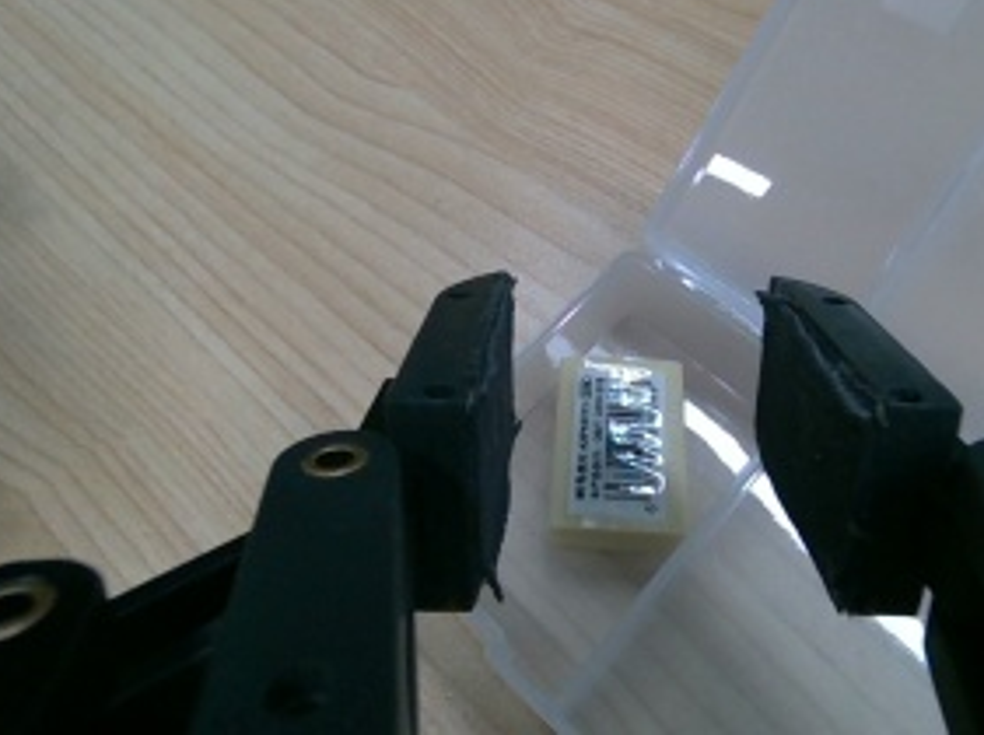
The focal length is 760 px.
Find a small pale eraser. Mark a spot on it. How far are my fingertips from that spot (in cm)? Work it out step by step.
Where the fingertips would meet: pixel (636, 359), depth ≈ 11.2 cm
Small pale eraser: pixel (621, 428), depth ≈ 13.5 cm
Forward = object depth − fingertip depth = 13.5 − 11.2 = 2.3 cm
Right of the fingertips ≈ -0.1 cm
Down from the fingertips ≈ 1.4 cm
Distance = √(forward² + right² + down²) = √(2.3² + (-0.1)² + 1.4²) = 2.7 cm
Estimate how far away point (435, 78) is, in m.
0.200
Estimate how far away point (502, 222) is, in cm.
17.5
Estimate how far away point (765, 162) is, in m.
0.138
